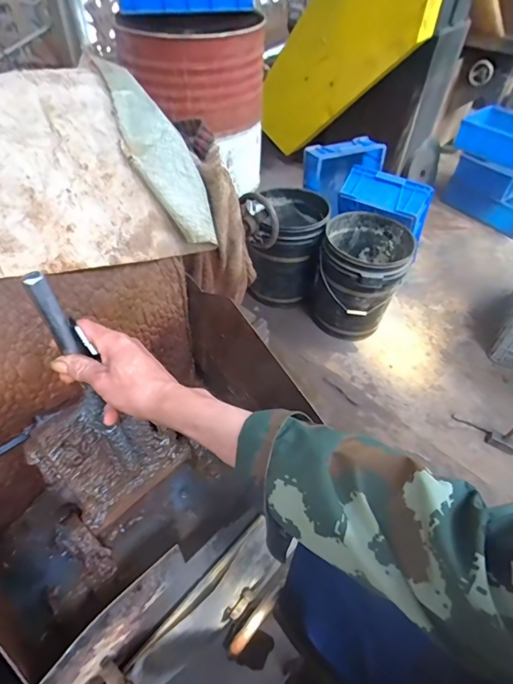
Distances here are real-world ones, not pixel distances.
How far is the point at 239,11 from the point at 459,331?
5.468 feet

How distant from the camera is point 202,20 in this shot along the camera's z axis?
189.9 cm

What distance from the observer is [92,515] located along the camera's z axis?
1.740 ft

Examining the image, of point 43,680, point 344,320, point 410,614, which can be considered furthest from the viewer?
point 344,320

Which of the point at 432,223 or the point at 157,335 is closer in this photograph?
the point at 157,335

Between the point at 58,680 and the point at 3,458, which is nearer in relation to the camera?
the point at 58,680

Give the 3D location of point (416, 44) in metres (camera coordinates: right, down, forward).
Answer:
(0.794, -1.465, 2.209)

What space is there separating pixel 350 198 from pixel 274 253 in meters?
0.405

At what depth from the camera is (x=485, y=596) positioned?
8.76 inches

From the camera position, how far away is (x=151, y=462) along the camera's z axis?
0.581m

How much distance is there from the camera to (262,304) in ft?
6.588

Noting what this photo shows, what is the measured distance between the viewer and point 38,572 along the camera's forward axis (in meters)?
0.533

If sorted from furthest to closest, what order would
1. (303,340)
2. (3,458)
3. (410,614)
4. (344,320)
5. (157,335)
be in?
(303,340), (344,320), (157,335), (3,458), (410,614)

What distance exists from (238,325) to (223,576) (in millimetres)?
334

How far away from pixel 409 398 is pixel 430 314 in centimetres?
62.3

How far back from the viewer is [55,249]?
0.456 meters

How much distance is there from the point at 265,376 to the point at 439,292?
6.434 ft

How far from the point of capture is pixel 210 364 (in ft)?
2.214

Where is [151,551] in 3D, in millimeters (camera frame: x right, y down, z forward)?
(-148, 297, 553)

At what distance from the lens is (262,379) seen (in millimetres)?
585

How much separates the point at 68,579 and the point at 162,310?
39.3cm

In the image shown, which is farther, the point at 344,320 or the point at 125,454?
the point at 344,320

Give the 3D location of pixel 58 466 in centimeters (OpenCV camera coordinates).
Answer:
(-23.9, 15.1, 48.0)
